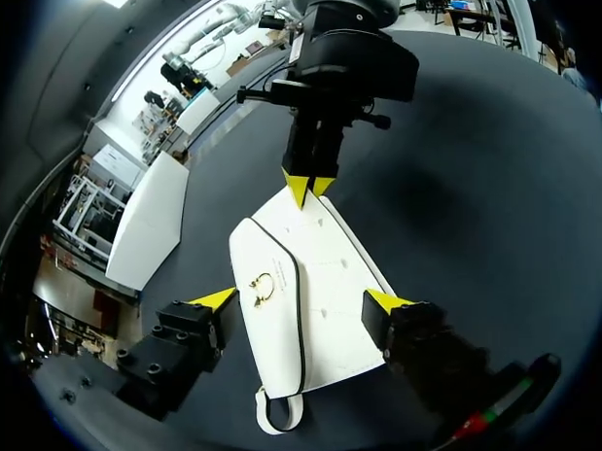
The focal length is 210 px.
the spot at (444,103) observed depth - 0.229 m.
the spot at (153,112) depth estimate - 3.262 m.
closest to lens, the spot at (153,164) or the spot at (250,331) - The spot at (250,331).
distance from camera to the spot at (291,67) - 0.129 m.
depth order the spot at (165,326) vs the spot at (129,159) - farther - The spot at (129,159).
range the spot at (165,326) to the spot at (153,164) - 0.774 m.
